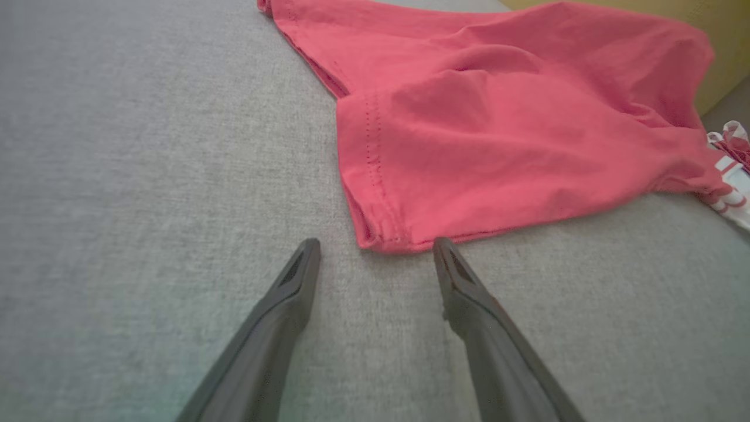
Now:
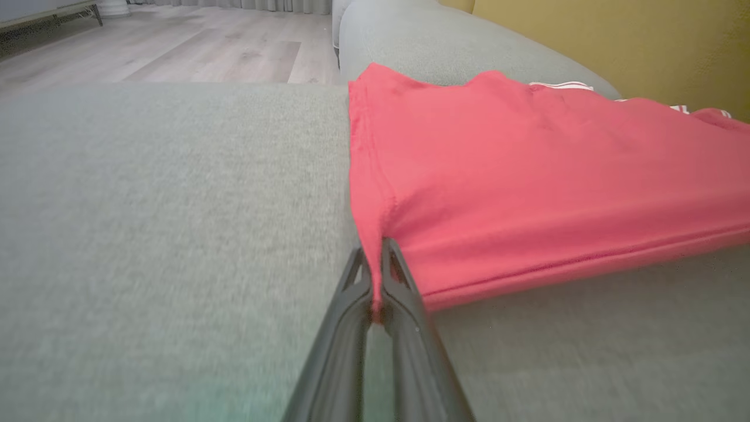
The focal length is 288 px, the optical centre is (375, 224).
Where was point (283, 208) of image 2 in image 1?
[224, 82]
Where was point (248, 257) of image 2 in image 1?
[182, 115]
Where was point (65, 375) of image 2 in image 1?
out of view
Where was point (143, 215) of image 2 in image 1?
[72, 69]
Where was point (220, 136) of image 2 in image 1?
[164, 16]
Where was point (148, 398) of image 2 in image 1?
[64, 211]
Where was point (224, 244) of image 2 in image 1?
[157, 101]
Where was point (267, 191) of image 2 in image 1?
[209, 67]
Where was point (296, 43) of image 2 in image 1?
out of view
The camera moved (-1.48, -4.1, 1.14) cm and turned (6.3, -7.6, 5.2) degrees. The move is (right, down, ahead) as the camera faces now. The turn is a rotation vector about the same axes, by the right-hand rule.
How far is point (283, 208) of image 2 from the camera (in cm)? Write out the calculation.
In image 1: (224, 82)
Lens distortion: small
Corrected for the turn = (224, 82) rotated by (-6.3, 7.6, -5.2) degrees = (265, 137)
Shift in y = 137 - 208 = -71 px
Pixels from centre = 137 - 224 = -87 px
Depth = (focal length * move down - pixels from centre * move ahead) / shift = (288 * (-4.1) - (-87) * 1.14) / (-71) = (-1180.8 - (-99.18)) / (-71) = -1081.62 / (-71) = 15.2 cm
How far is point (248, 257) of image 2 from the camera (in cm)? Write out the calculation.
In image 1: (182, 115)
Lens distortion: small
Corrected for the turn = (182, 115) rotated by (-6.3, 7.6, -5.2) degrees = (231, 171)
Shift in y = 171 - 257 = -86 px
Pixels from centre = 171 - 224 = -53 px
Depth = (focal length * move down - pixels from centre * move ahead) / shift = (288 * (-4.1) - (-53) * 1.14) / (-86) = (-1180.8 - (-60.42)) / (-86) = -1120.38 / (-86) = 13.0 cm
